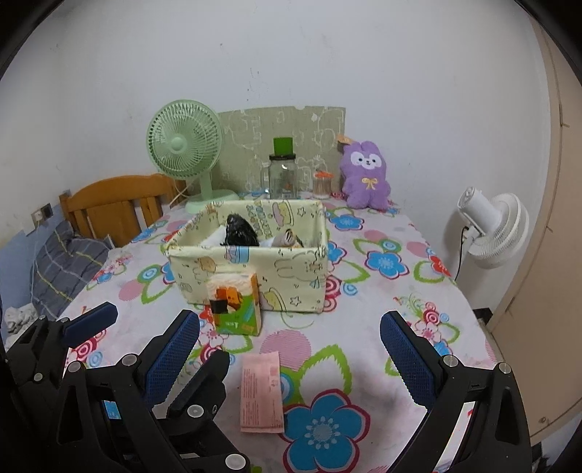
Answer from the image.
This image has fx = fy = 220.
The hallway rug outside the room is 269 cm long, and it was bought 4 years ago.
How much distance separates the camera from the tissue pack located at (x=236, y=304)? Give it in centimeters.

23.5 centimeters or so.

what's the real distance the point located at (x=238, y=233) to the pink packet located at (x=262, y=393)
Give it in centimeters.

~19.6 centimeters

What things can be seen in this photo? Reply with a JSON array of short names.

["green fan", "white fan", "purple plush toy", "cream basket", "bottle with a green cap", "small box with an orange picture", "pink packet", "wooden chair", "table with a floral cover", "black gripper"]

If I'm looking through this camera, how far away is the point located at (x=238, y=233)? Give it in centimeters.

Close to 29.0 centimeters.

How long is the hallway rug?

269 cm

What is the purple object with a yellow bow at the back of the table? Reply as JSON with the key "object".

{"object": "plush toy"}

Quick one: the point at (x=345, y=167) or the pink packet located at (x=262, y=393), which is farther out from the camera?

The point at (x=345, y=167) is deeper.

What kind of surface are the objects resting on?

They are on a table with a white cover patterned with colourful flowers.

